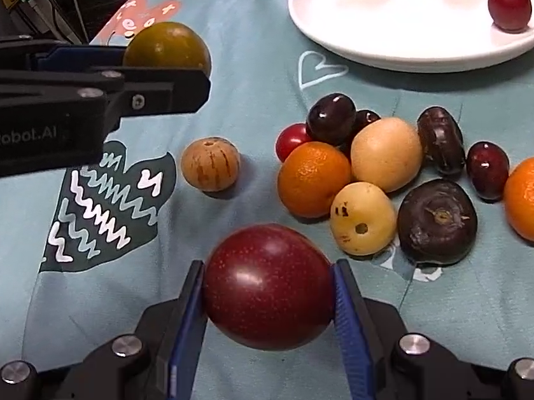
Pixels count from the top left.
**Question:** How wide is the maroon fruit at (268, 283) from the gripper's point of view? Answer in millimetres.
**Answer:** about 36 millimeters

**Question:** width of the tan round fruit at (385, 149)? Answer in millimetres.
**Answer:** about 42 millimeters

**Question:** How far is the tan round fruit at (385, 149) located from the white oval plate at (413, 28)? Answer in millimetres.
**Answer:** about 153 millimeters

